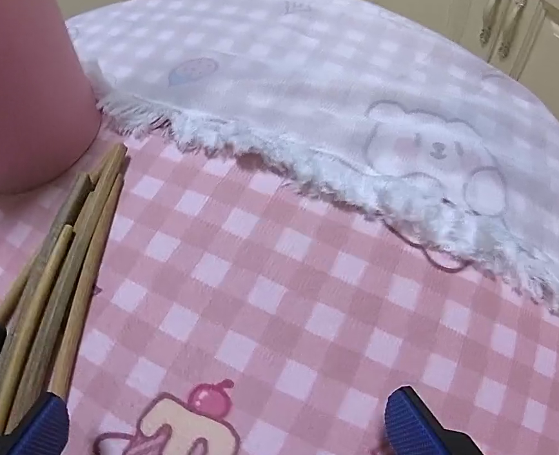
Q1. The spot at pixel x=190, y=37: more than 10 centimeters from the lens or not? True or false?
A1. true

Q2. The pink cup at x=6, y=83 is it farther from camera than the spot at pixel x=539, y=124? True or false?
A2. false

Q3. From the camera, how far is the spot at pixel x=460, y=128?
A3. 20.1 centimeters

